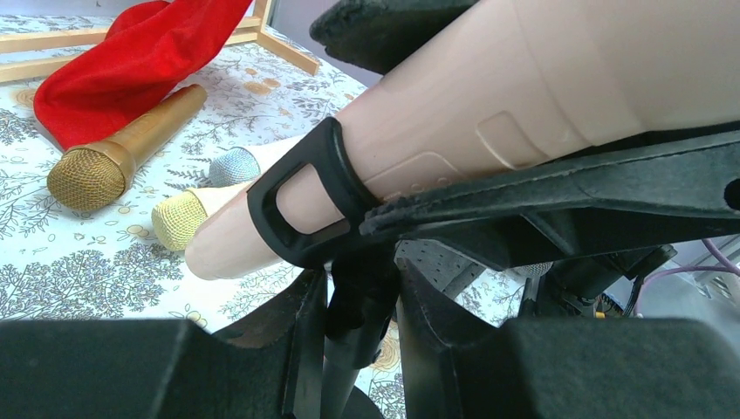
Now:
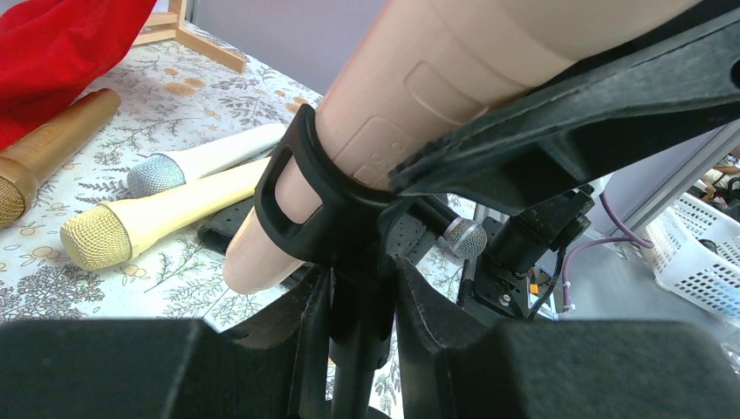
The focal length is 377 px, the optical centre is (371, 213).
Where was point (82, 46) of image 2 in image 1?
[182, 45]
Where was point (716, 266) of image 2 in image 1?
out of view
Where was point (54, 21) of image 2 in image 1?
[161, 22]
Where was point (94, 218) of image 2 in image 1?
[182, 203]
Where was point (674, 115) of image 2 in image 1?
moved
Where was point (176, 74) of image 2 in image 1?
[255, 74]
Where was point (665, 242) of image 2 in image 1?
out of view
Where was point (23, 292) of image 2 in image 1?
[118, 265]
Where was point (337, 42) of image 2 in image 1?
hidden
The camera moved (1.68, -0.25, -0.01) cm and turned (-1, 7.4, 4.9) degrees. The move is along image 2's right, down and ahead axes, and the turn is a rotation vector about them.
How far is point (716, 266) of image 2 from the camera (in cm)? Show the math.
In image 1: out of view, so can't triangulate
Depth ≈ 61.1 cm
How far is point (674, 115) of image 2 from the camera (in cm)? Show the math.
In image 1: it moved, so can't triangulate
Depth ≈ 9.9 cm
